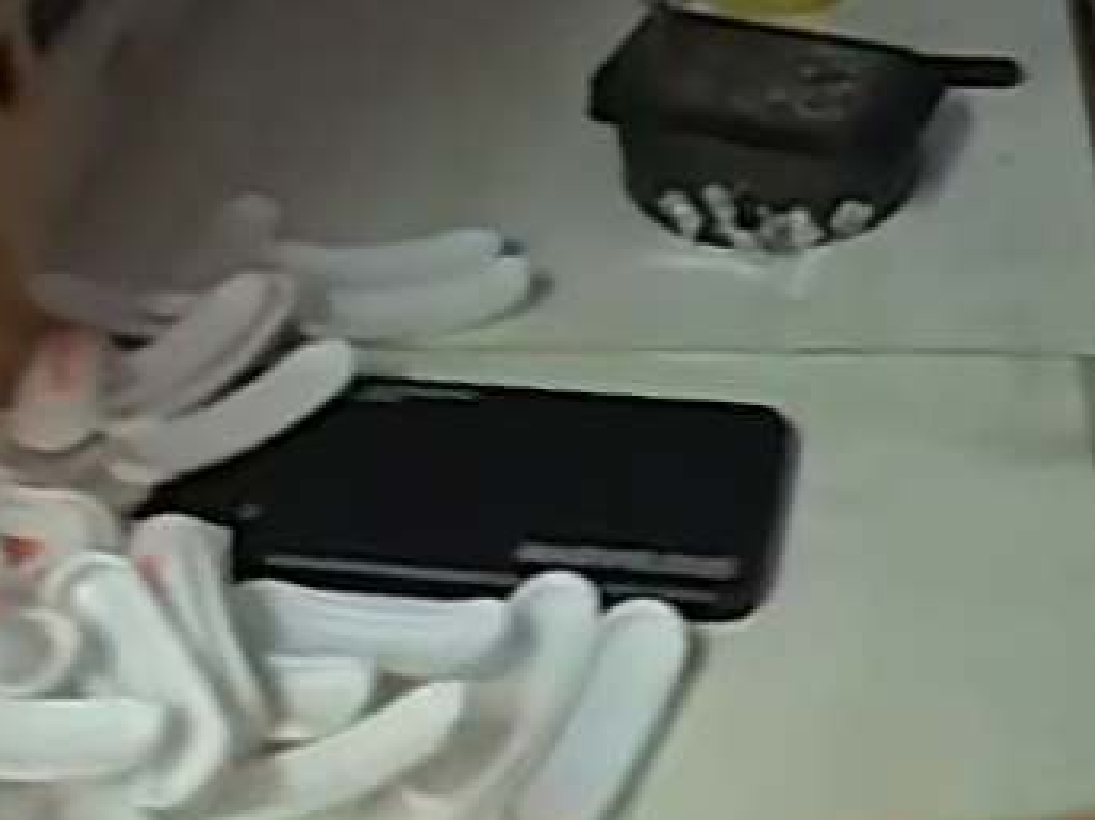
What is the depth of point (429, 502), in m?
0.506
